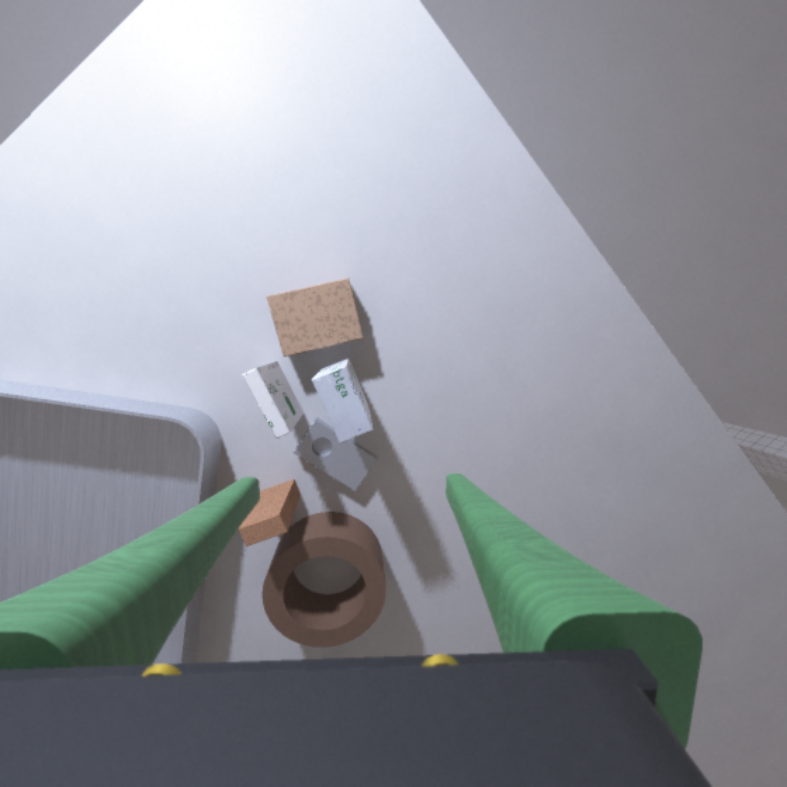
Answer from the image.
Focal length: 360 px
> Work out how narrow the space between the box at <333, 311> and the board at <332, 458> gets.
2.5 inches
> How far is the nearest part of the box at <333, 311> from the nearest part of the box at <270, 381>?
0.4 inches
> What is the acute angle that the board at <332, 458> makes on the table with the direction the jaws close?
36 deg
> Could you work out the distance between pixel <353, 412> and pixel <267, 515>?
4.5 inches
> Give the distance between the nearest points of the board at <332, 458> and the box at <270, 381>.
0.5 inches
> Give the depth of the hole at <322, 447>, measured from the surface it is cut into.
0.3 inches
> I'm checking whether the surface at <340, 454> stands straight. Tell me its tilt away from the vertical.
89 deg
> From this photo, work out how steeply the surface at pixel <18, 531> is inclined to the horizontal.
0 deg
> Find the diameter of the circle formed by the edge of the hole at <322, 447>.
0.8 inches
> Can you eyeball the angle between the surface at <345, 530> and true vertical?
0 deg
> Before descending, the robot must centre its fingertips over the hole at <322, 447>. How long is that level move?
2.5 inches
